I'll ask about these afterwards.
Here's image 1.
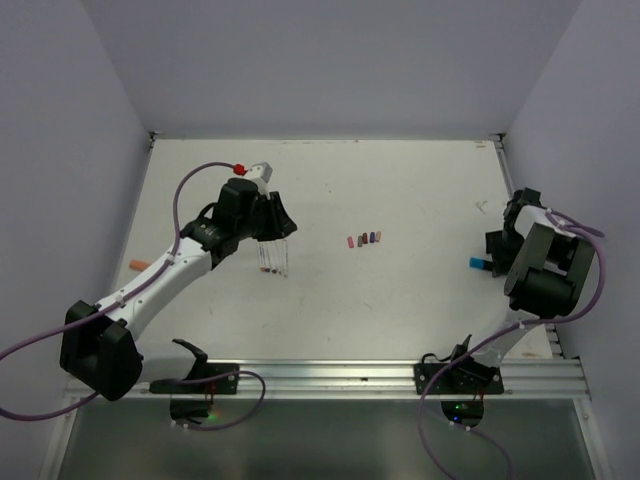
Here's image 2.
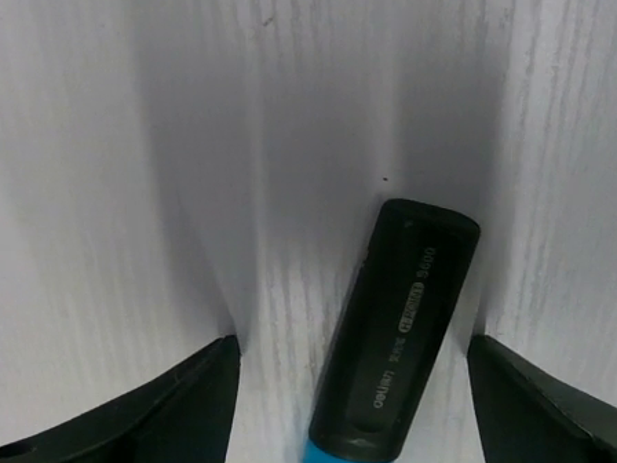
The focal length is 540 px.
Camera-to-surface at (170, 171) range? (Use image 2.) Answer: 0.133 m
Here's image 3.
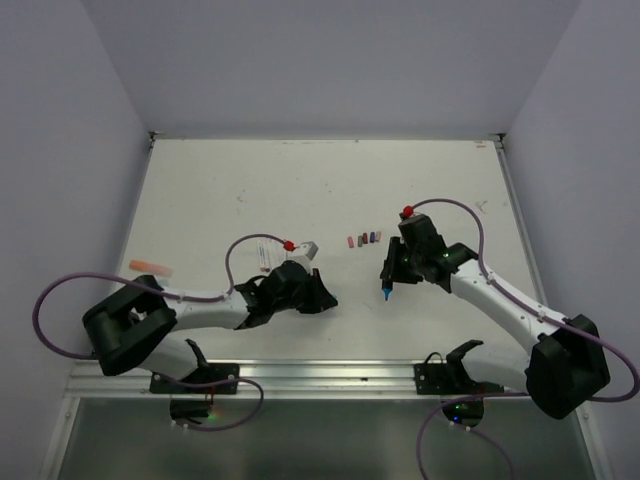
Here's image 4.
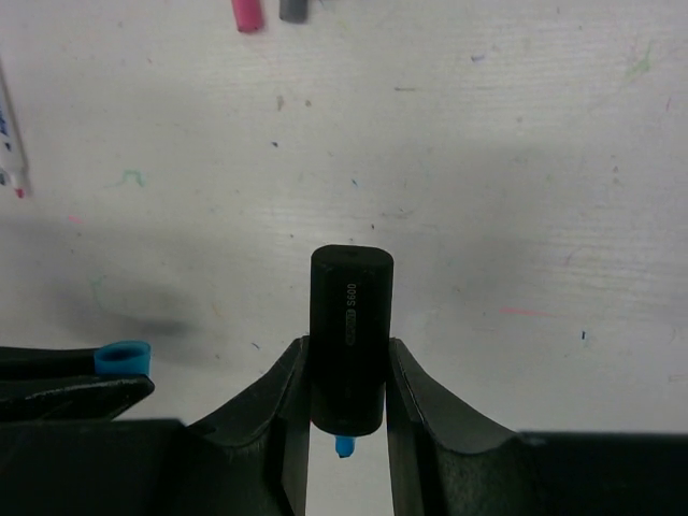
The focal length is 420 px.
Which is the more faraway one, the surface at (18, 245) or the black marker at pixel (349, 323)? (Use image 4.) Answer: the surface at (18, 245)
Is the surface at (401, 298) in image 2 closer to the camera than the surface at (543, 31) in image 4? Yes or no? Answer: yes
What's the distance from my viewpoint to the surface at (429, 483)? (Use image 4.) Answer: 0.067 m
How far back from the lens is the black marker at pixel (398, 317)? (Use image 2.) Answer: 0.128 m
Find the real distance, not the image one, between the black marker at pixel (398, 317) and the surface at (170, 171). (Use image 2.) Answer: 0.065 m
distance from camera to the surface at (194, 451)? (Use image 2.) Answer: 0.108 m
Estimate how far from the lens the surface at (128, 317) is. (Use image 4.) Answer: 0.286 m
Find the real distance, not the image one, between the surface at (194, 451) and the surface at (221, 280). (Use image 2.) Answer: 0.048 m
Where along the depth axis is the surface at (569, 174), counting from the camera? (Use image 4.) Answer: 0.181 m
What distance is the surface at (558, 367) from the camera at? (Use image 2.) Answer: 0.147 m
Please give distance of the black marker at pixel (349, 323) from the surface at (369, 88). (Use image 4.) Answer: 0.120 m
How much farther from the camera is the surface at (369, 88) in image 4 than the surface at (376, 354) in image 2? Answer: 0.063 m
